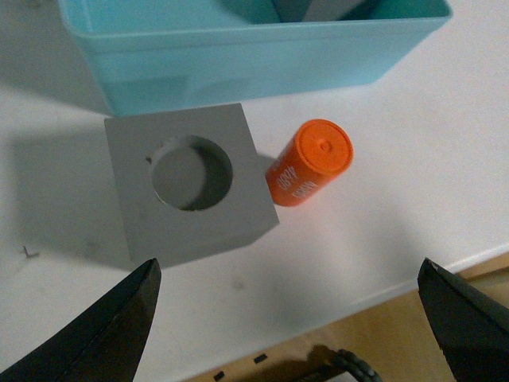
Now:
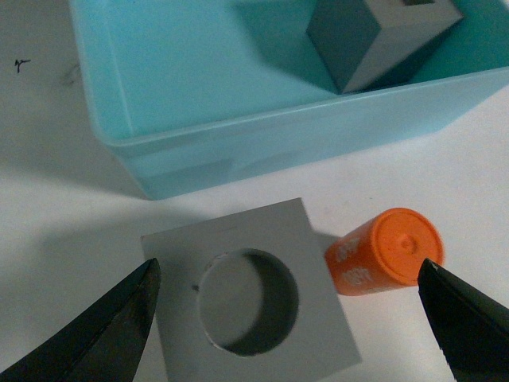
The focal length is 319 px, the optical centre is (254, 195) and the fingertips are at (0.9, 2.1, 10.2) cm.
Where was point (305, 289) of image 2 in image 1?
[237, 167]
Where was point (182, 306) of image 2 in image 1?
[136, 171]
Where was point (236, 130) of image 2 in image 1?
[189, 42]
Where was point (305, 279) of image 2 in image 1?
[238, 162]
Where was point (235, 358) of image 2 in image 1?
[177, 212]
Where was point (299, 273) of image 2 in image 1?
[233, 155]
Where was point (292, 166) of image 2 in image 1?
[243, 99]
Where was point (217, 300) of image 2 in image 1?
[167, 175]
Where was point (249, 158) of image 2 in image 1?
[203, 79]
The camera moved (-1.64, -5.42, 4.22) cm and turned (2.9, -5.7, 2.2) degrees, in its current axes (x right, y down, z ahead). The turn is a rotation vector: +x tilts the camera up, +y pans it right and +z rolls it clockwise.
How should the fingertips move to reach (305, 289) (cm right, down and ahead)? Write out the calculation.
Same point in image 1: (237, 167)
Lens distortion: small
Without the rotation = (237, 167) rotated by (-2.9, 5.7, -2.2) degrees = (268, 183)
Shift in y = 183 − 289 = -106 px
Pixels from centre = 183 − 195 = -12 px
Depth = (focal length × move down − pixels from centre × move ahead) / shift = (319 × (-5.42) − (-12) × 4.22) / (-106) = (-1728.98 − (-50.64)) / (-106) = -1678.34 / (-106) = 15.8 cm
Right of the camera = (x − centre x) × depth / focal length = (305 − 254) × 15.8 / 319 = 2.5 cm
Down from the camera = (y − centre y) × depth / focal length = (289 − 195) × 15.8 / 319 = 4.7 cm
Offset = (right, down, depth) − fingertips = (2.5, 4.7, 15.8) − (0.9, 2.1, 10.2) = (1.6, 2.6, 5.6) cm
Is that point where the fingertips would close? no
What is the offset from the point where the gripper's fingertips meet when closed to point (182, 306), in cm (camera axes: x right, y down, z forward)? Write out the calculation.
Same point in image 1: (136, 171)
Lens distortion: small
Without the rotation = (136, 171) rotated by (-2.9, 5.7, -2.2) degrees = (171, 191)
Shift in y = 191 − 306 = -115 px
Pixels from centre = 191 − 195 = -4 px
Depth = (focal length × move down − pixels from centre × move ahead) / shift = (319 × (-5.42) − (-4) × 4.22) / (-115) = (-1728.98 − (-16.88)) / (-115) = -1712.1 / (-115) = 14.9 cm
Right of the camera = (x − centre x) × depth / focal length = (182 − 254) × 14.9 / 319 = -3.4 cm
Down from the camera = (y − centre y) × depth / focal length = (306 − 195) × 14.9 / 319 = 5.2 cm
Offset = (right, down, depth) − fingertips = (-3.4, 5.2, 14.9) − (0.9, 2.1, 10.2) = (-4.3, 3.1, 4.7) cm
Is that point where the fingertips would close? no
